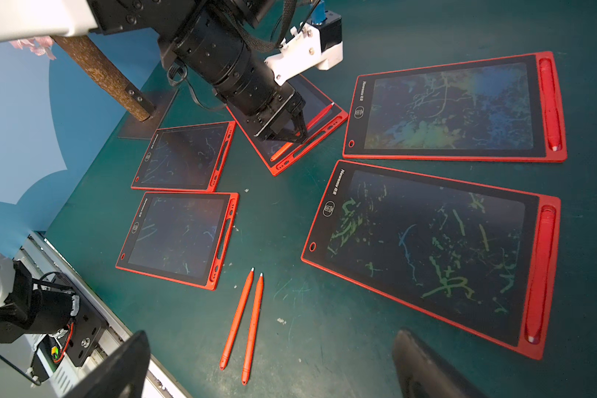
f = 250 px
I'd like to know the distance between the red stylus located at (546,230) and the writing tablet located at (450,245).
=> about 7.9 centimetres
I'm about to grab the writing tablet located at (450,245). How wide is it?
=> about 14.4 centimetres
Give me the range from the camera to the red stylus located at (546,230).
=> about 23.7 centimetres
